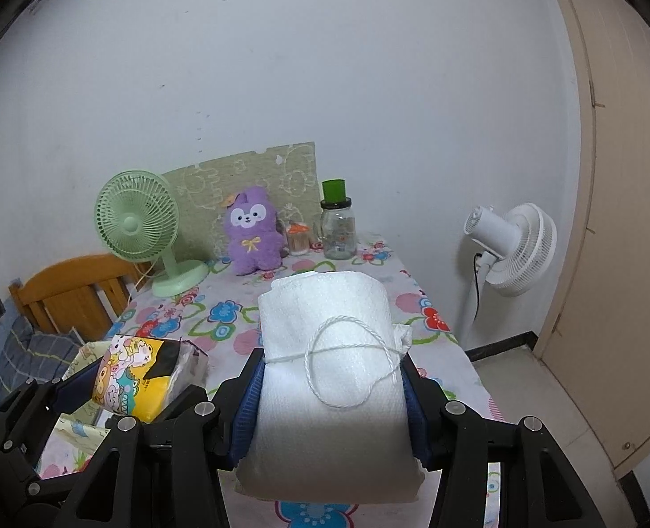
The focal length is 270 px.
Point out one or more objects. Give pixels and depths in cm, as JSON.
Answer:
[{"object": "tissue pack", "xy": [129, 372], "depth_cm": 11.1}, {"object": "white floor fan", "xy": [510, 248], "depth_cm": 63.9}]

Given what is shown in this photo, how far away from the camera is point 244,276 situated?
64.7 cm

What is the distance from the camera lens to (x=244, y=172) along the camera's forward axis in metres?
0.688

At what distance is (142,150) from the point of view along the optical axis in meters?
0.609

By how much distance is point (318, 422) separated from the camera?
8.0 centimetres

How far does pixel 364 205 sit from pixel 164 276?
0.596 m

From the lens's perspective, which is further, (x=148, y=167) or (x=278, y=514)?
(x=148, y=167)

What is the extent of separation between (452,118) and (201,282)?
2.755 feet

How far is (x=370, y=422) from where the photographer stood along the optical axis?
0.078 m

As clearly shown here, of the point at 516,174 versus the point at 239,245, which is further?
the point at 516,174

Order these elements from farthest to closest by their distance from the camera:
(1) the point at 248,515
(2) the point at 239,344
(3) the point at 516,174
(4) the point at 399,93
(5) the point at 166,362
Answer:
(3) the point at 516,174 → (4) the point at 399,93 → (2) the point at 239,344 → (1) the point at 248,515 → (5) the point at 166,362

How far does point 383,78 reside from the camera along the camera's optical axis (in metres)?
0.607

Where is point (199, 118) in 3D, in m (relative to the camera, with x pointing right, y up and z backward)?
(-0.333, 0.394, -0.604)

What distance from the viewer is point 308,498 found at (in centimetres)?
7.2

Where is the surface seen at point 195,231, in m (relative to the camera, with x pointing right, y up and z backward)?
(-0.381, 0.099, -0.740)

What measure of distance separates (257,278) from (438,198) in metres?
0.574

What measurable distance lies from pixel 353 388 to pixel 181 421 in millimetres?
57

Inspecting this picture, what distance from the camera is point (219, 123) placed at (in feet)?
2.033
